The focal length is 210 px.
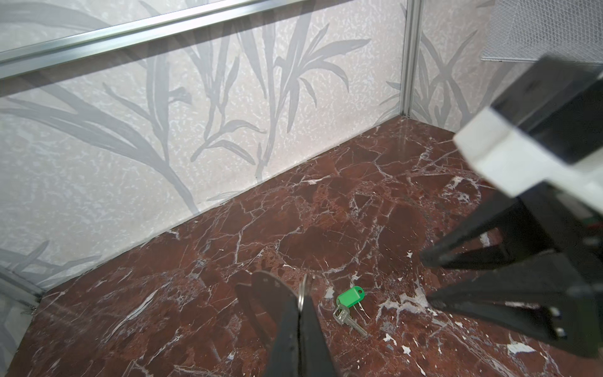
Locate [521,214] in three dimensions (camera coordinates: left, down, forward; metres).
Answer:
(-0.148, 0.017, 0.141)

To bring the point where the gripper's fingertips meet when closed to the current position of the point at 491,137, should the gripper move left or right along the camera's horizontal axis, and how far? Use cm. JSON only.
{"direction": "right", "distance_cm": 8.4}

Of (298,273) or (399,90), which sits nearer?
(298,273)

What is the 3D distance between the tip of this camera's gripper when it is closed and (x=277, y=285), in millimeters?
314

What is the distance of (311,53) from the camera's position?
0.582 metres

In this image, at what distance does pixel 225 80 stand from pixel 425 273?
1.851ft

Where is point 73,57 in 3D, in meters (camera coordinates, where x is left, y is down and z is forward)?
(0.385, -0.207, 0.358)

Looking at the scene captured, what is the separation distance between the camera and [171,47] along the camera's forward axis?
0.441 meters

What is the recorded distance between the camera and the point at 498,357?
261 mm

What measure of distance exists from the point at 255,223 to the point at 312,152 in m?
0.312

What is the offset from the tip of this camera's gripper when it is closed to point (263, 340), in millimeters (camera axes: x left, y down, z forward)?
(57, 170, 232)

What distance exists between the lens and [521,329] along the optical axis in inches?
5.26

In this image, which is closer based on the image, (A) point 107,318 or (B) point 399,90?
(A) point 107,318

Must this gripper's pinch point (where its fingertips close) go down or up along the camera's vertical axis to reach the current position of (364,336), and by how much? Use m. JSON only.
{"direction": "down", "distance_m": 0.149}

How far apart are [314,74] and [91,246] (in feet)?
2.377

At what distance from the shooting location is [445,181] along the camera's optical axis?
0.491 metres

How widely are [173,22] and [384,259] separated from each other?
1.880ft

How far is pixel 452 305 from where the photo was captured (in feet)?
0.488

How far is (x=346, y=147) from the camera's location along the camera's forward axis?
685 millimetres

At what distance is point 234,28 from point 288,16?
0.136 metres

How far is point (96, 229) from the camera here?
52.1cm

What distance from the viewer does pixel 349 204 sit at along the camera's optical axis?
0.499 m

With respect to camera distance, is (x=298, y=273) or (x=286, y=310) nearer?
(x=286, y=310)

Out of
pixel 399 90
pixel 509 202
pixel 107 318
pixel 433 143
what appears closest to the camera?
pixel 509 202

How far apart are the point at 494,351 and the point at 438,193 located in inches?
10.92

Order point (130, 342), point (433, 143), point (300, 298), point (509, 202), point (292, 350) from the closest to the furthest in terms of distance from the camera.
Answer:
point (292, 350), point (300, 298), point (509, 202), point (130, 342), point (433, 143)

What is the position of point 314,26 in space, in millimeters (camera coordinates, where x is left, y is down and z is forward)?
(-36, -394, 553)
